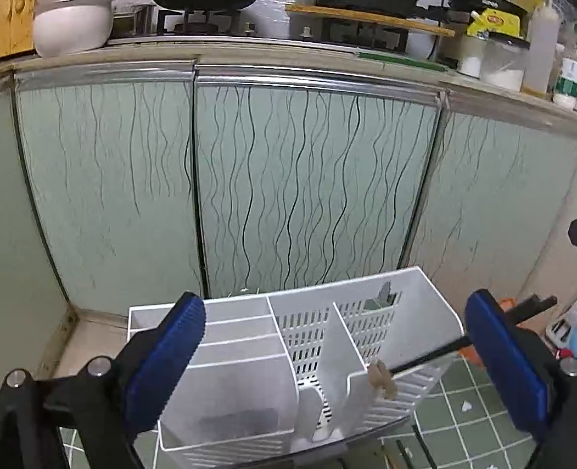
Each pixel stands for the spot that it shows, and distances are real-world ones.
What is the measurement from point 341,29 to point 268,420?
0.864 m

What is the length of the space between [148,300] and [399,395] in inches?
29.08

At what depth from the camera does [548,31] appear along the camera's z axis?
487 mm

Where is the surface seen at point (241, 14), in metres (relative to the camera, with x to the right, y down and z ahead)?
(-0.176, -0.702, 0.918)

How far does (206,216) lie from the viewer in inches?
26.78

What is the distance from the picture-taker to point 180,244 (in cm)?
72.0

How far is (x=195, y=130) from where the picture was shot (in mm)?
579

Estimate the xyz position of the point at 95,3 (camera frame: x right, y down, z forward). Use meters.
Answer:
(-0.398, -0.428, 0.463)

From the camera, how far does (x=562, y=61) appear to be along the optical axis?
525mm

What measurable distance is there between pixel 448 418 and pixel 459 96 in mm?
531

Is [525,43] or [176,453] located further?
[525,43]

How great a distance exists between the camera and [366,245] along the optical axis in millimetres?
721

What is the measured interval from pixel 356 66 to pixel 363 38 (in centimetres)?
34.1

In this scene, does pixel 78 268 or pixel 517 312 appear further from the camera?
pixel 78 268

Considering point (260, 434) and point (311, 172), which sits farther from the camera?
point (311, 172)

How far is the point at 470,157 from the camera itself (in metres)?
0.586

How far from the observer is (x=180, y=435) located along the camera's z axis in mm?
223

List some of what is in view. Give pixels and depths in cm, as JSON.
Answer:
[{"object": "green checked mat", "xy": [476, 412], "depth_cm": 33.5}, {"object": "white slotted utensil holder", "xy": [311, 335], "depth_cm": 29.2}, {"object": "thin dark stick", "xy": [435, 355], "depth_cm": 22.8}]
